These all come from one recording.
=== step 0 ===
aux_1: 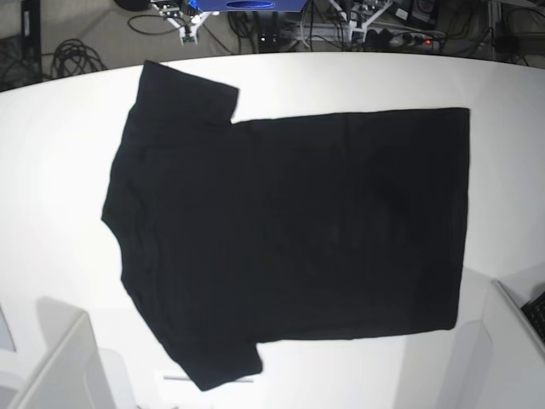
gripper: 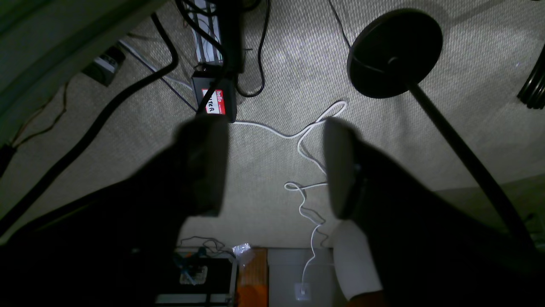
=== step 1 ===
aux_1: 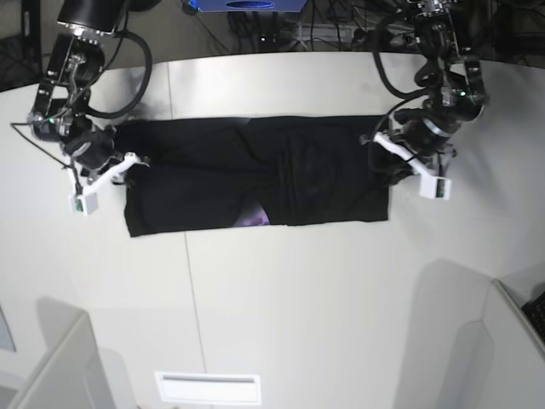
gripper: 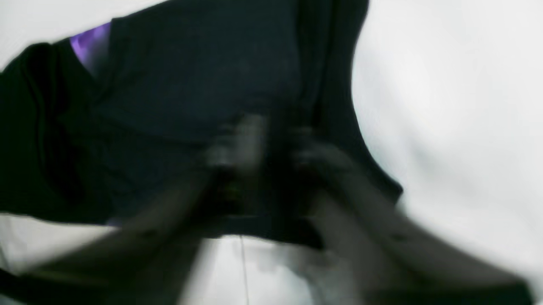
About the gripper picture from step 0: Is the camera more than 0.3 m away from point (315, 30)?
yes
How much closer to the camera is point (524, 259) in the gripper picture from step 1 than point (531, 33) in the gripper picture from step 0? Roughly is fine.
0.40 m
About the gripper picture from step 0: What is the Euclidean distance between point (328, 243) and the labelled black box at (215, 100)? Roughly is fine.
approximately 1.24 m
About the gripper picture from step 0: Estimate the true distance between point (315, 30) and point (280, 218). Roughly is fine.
approximately 0.93 m
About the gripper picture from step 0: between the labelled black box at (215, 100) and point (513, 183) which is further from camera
point (513, 183)
